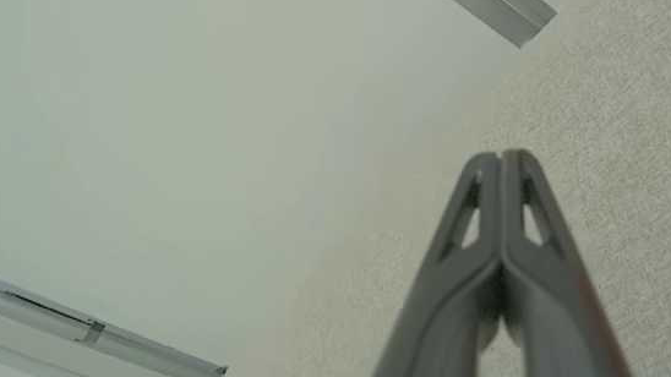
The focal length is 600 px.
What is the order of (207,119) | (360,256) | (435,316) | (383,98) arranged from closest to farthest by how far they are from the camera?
(435,316) < (360,256) < (383,98) < (207,119)

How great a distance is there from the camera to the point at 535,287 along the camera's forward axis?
0.243 ft

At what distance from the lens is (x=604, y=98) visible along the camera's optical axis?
304mm

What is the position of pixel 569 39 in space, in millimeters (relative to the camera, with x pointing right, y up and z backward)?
(158, 101, -385)

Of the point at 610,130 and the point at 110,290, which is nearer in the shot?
the point at 610,130

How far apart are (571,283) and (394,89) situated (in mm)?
807

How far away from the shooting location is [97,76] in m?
0.950

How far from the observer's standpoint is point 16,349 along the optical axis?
4.333 ft

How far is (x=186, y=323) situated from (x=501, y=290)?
1310 mm

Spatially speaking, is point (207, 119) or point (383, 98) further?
point (207, 119)

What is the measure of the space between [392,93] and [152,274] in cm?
62.0

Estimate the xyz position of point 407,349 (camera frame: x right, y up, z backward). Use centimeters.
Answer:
(0.8, -1.8, -7.0)

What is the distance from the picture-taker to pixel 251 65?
886mm

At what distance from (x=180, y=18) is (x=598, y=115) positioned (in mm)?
677

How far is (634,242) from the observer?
239 mm

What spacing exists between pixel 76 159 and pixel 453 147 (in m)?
0.779

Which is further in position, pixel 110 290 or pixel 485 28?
pixel 110 290

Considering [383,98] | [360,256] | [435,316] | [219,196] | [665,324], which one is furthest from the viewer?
[219,196]

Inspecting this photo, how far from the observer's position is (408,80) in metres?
0.849

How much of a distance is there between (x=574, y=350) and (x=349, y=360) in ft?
1.270

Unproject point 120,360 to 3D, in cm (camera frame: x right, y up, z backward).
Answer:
(-42.0, -34.3, -140.0)

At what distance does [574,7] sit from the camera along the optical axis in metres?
0.419

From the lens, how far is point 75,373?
4.386 feet
